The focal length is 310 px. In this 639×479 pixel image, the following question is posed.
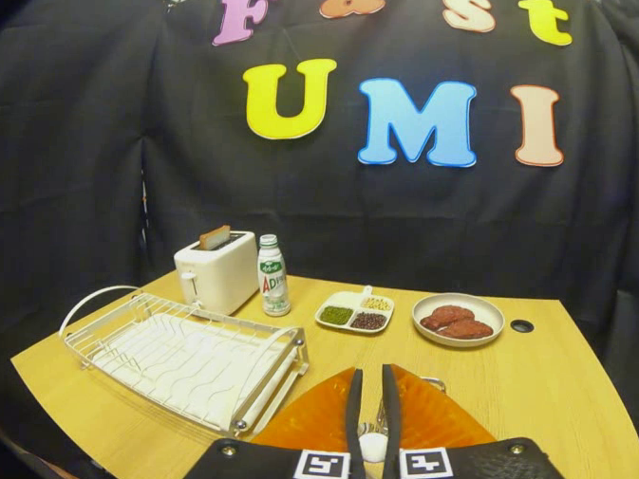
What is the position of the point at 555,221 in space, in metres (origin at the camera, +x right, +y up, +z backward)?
(0.688, 0.067, -0.724)

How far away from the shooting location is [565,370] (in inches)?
14.88

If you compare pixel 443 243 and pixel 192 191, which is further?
pixel 192 191

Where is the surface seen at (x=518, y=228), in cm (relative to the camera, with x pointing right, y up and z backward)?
(57.6, 4.2, -77.4)

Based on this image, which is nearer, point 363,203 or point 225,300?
point 225,300

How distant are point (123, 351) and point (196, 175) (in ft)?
2.305

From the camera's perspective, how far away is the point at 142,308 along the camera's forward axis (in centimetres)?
62.4

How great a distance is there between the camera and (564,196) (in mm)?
697

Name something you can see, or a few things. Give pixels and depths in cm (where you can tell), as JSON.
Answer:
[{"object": "slice", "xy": [216, 235], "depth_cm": 70.7}, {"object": "spoon", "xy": [375, 440]}, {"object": "wooden table", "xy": [539, 386], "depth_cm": 35.9}]

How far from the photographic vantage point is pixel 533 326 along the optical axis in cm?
54.6

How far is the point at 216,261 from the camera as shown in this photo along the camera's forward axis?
0.618 metres

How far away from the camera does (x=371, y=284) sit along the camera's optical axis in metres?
0.945

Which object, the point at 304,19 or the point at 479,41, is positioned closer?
the point at 479,41

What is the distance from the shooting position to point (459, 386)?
40.6 cm

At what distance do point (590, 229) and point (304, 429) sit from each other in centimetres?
101.4

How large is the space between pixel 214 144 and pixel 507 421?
1.104 metres

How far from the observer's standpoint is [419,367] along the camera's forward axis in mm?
471

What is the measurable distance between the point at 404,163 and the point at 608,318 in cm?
87.8
